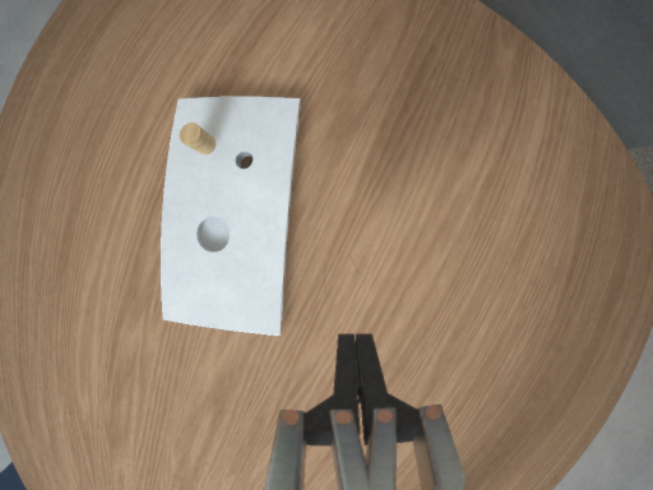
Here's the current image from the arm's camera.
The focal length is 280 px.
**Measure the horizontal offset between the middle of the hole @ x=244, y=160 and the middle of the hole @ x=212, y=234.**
46 millimeters

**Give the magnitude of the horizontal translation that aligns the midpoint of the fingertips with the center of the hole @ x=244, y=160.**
100 millimeters

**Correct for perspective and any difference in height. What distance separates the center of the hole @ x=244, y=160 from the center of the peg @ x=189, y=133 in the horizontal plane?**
26 millimeters

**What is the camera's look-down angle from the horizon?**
84°

